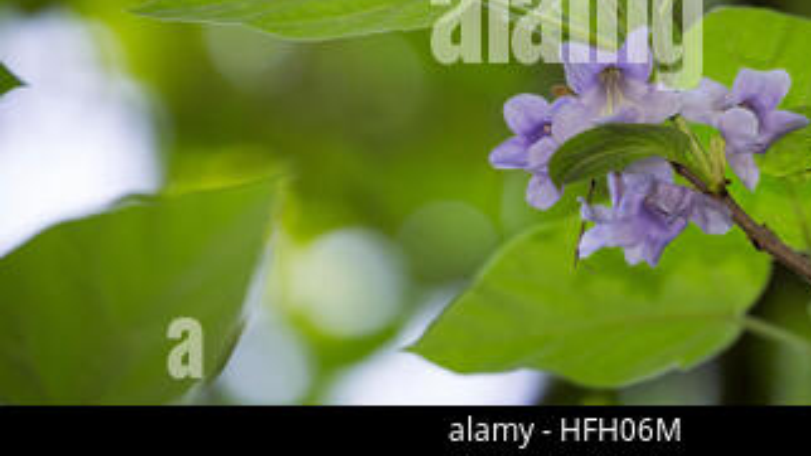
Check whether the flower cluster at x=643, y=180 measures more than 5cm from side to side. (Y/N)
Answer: Y
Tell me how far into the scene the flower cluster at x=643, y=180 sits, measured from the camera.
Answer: It's 24in away.
